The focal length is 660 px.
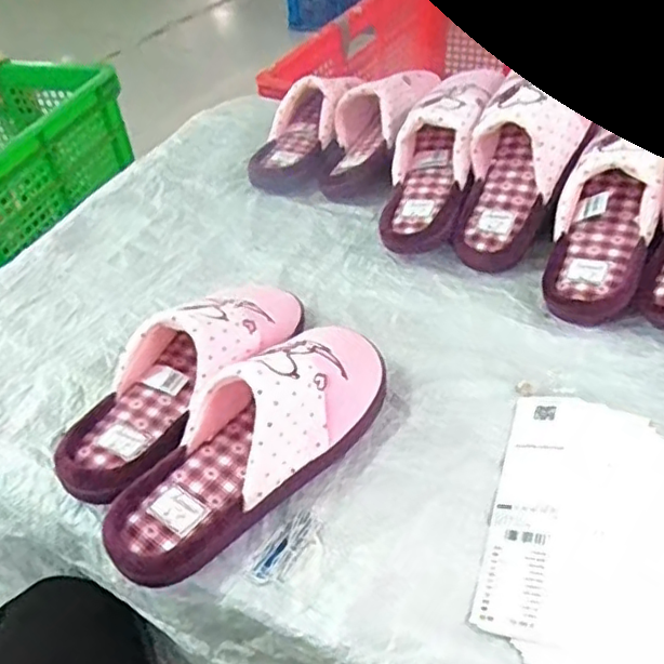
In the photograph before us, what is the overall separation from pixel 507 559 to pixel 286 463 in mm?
156

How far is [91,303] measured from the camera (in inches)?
25.45

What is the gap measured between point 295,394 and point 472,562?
0.16 metres

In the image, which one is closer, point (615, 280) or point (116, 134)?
point (615, 280)

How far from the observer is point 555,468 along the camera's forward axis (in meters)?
0.46

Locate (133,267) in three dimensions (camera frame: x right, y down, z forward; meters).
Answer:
(-0.204, -0.066, 0.676)

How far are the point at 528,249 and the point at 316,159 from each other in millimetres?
279

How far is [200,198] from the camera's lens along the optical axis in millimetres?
770

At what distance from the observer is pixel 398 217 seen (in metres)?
0.65

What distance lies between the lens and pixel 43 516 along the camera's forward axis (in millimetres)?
479

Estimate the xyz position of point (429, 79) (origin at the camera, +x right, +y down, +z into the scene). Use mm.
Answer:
(117, -303, 788)

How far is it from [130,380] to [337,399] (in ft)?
0.56

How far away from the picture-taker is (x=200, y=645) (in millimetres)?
469

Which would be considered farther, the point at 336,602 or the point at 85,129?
the point at 85,129

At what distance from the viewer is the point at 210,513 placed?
43.0 cm

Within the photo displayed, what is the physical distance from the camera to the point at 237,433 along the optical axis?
1.571ft

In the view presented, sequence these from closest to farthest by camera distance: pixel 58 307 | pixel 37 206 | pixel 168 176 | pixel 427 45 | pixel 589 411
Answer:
pixel 589 411 → pixel 58 307 → pixel 168 176 → pixel 37 206 → pixel 427 45

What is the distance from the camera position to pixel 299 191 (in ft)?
2.44

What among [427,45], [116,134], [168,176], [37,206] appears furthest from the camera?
[427,45]

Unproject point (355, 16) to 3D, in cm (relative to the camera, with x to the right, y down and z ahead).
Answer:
(4.2, -56.8, 118.3)

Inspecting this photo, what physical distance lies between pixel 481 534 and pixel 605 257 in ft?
0.92

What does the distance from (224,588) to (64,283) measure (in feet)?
1.27
